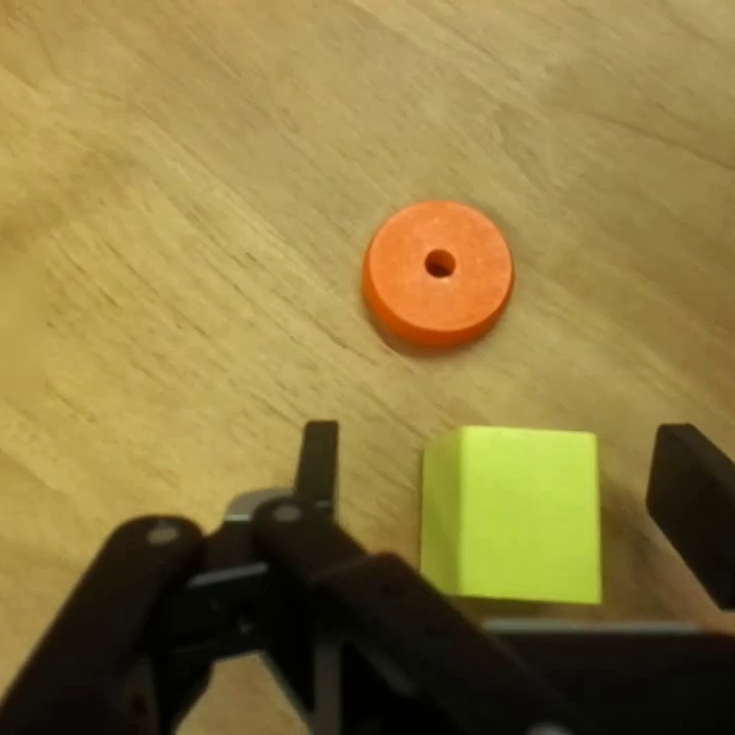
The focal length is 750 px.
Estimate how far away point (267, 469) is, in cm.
18.0
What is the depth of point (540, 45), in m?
0.212
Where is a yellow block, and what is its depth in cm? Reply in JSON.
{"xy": [520, 516], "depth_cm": 15.0}
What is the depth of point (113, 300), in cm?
18.9
